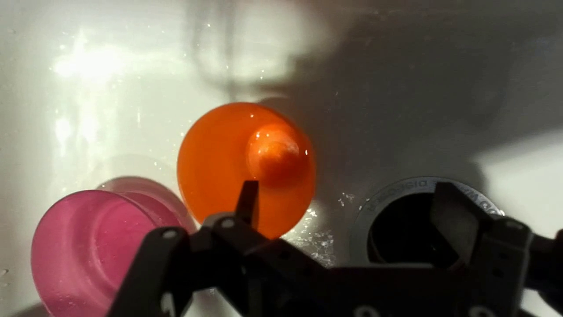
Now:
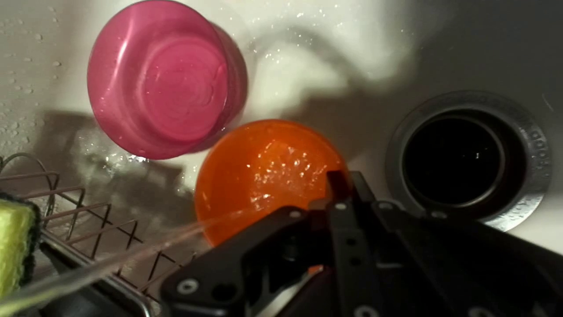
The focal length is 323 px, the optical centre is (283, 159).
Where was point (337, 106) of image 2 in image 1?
hidden
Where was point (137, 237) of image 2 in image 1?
out of view
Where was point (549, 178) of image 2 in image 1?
hidden
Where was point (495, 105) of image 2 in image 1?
[435, 183]
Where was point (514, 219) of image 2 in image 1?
hidden
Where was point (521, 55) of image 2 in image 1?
[442, 131]
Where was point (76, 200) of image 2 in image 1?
out of view
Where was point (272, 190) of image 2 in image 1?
out of view
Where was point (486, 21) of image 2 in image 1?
[397, 108]
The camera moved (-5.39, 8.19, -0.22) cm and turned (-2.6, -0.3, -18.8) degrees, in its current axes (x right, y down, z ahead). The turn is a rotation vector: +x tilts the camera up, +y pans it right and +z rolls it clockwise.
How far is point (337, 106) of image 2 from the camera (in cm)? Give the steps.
Same point in image 1: hidden, so can't triangulate
Depth ~ 26.7 cm
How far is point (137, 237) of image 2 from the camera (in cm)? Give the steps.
Same point in image 1: out of view, so can't triangulate
Depth ~ 30.4 cm
